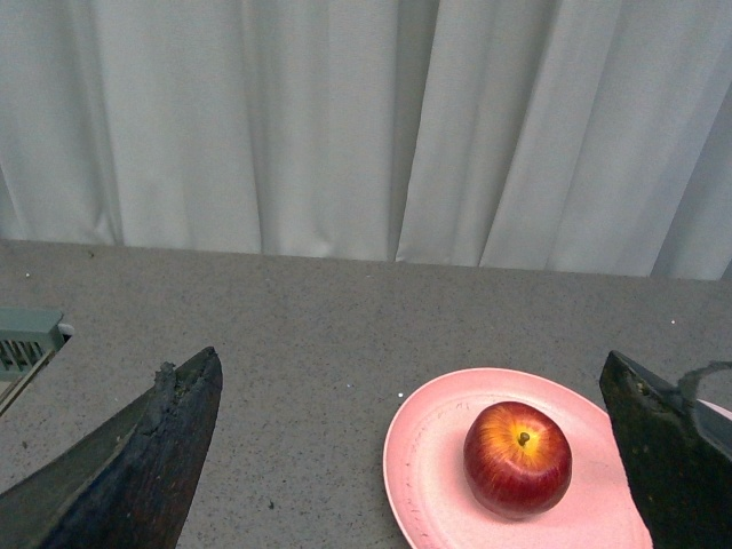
Prompt: fingertips to the plate at (x=416, y=469) under 6 inches?
Response: No

